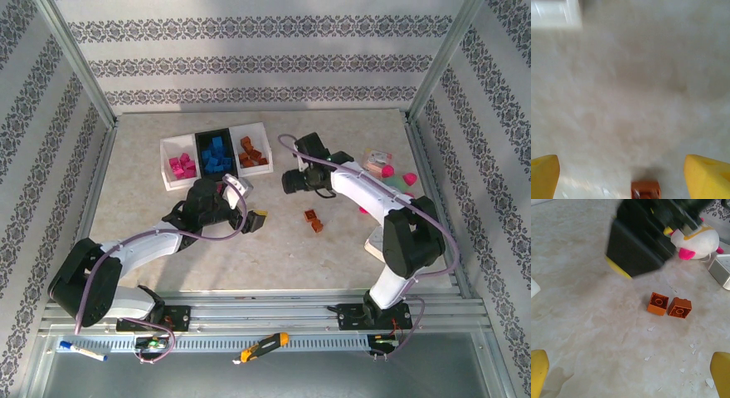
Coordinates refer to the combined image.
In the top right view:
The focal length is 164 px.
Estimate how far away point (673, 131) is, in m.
0.192
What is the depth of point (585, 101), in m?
0.201
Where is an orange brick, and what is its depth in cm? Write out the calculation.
Position in the image: (645, 190)
Opposite edges: (631, 189), (660, 189)
Span in the image = 660 - 631 = 29 px
True span ≈ 3.0 cm
Depth = focal length * true span / span in the image = 164 * 3.0 / 29 = 17.0 cm
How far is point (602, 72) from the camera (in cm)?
20.0
